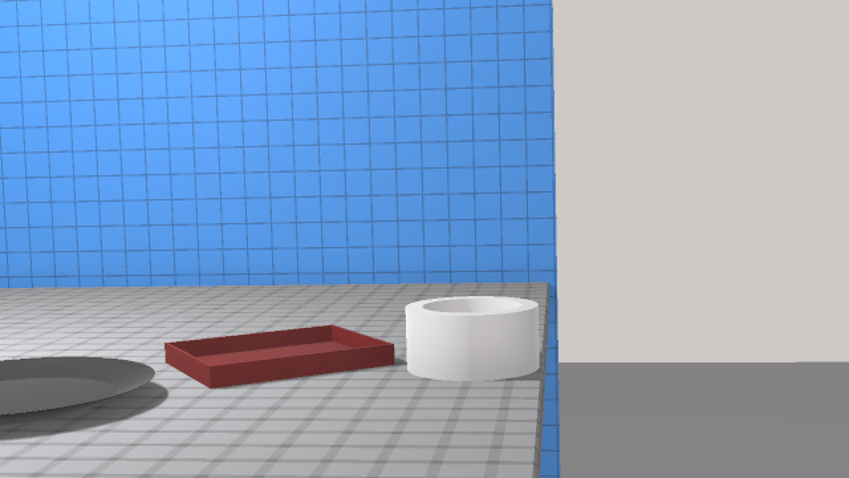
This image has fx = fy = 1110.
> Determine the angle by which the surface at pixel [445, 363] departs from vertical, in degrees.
0 deg.
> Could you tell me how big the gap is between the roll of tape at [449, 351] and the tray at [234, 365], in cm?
1.2 cm.
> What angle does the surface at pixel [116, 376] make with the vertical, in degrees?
69 deg.
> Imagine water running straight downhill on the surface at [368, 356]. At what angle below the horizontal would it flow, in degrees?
90 deg.
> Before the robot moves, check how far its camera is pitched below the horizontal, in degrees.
5 deg.
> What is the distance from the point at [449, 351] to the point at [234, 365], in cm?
15.7 cm.
